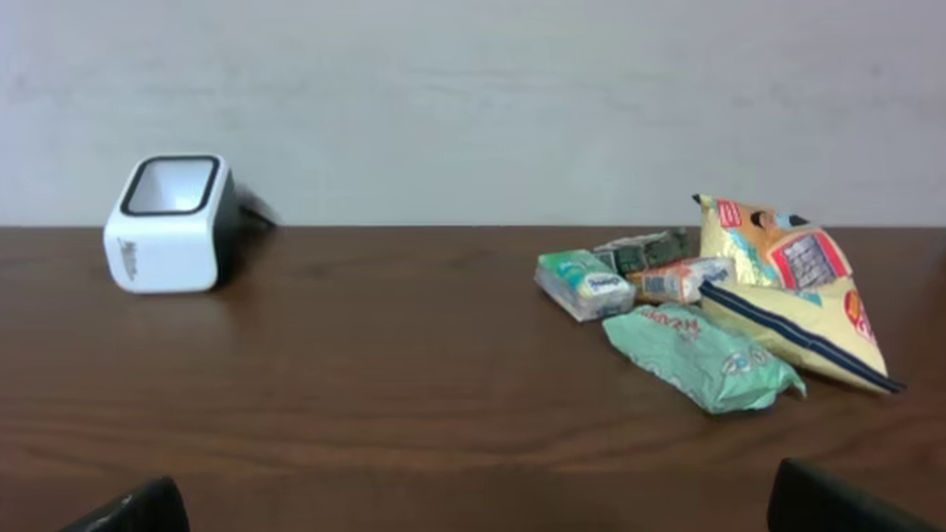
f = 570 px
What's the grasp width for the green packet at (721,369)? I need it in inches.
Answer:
approximately 1.8 in
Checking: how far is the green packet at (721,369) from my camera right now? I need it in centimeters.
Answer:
approximately 34.6 cm
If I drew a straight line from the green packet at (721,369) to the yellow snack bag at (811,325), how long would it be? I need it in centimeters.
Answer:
approximately 6.9 cm
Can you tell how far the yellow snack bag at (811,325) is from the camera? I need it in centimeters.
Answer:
approximately 35.8 cm
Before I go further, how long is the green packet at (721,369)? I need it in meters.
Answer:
approximately 0.102 m
